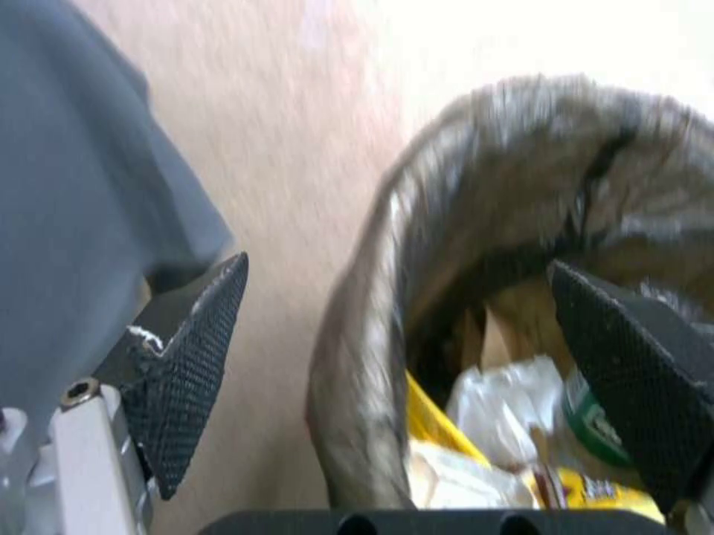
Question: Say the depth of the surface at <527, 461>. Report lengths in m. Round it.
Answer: 0.26 m

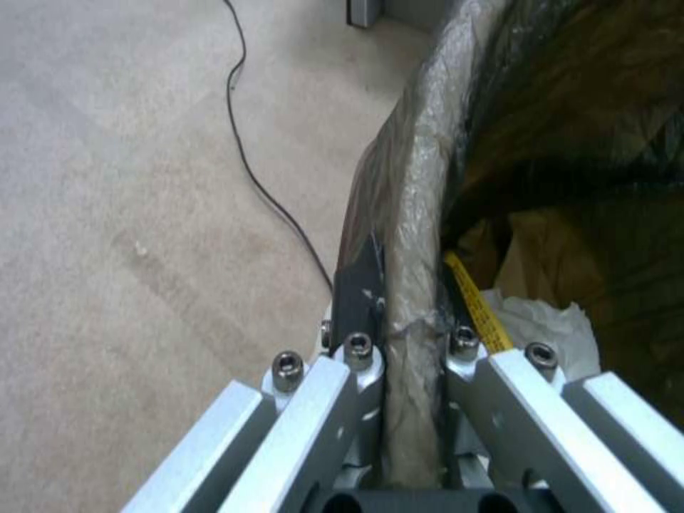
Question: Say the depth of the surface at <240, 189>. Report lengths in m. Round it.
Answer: 0.67 m

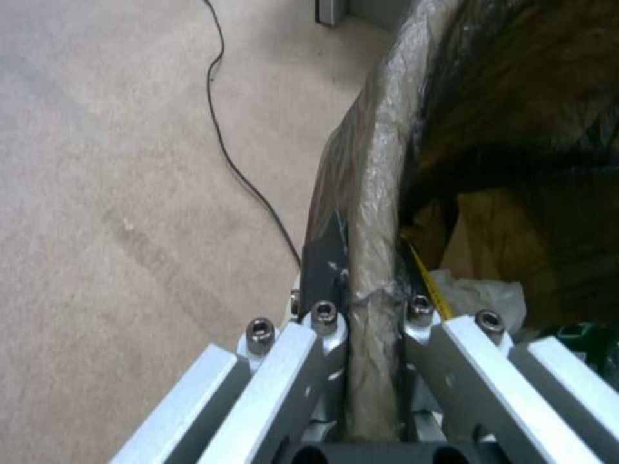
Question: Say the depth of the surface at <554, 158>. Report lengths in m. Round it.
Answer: 0.20 m

